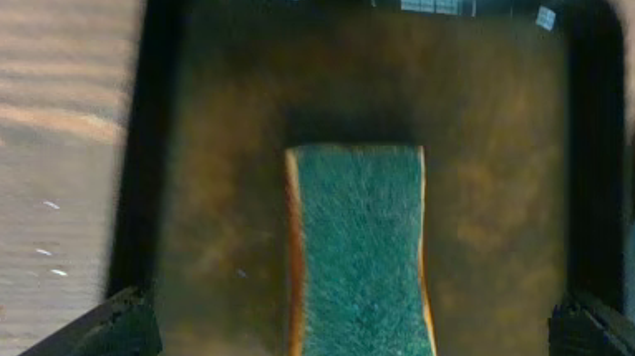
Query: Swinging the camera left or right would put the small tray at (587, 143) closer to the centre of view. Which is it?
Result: right
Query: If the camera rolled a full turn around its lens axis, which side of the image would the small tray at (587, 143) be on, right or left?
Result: right
